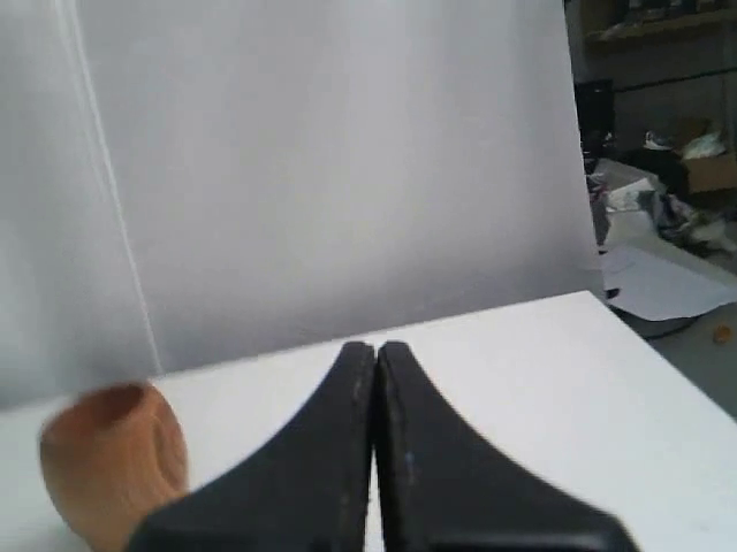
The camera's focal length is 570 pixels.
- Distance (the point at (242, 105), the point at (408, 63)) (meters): 0.23
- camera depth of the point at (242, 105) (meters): 0.77
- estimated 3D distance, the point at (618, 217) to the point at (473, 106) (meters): 2.08
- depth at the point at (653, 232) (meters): 2.61
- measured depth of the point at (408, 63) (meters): 0.75
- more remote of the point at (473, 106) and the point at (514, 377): point at (473, 106)
